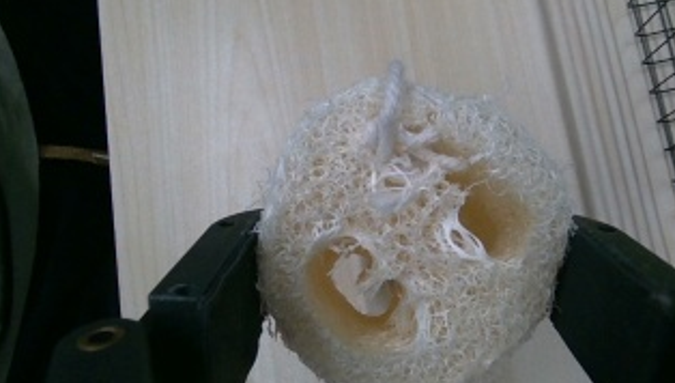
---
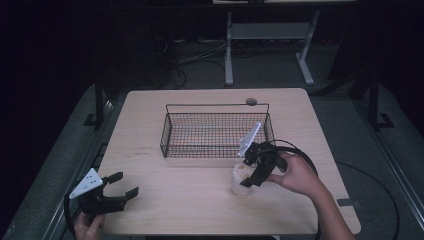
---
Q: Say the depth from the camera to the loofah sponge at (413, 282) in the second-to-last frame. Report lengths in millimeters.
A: 72 mm
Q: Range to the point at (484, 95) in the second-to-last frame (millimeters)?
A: 204 mm
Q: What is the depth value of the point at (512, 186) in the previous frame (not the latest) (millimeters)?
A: 71 mm
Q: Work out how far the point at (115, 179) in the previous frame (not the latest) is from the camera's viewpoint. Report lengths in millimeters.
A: 223 mm
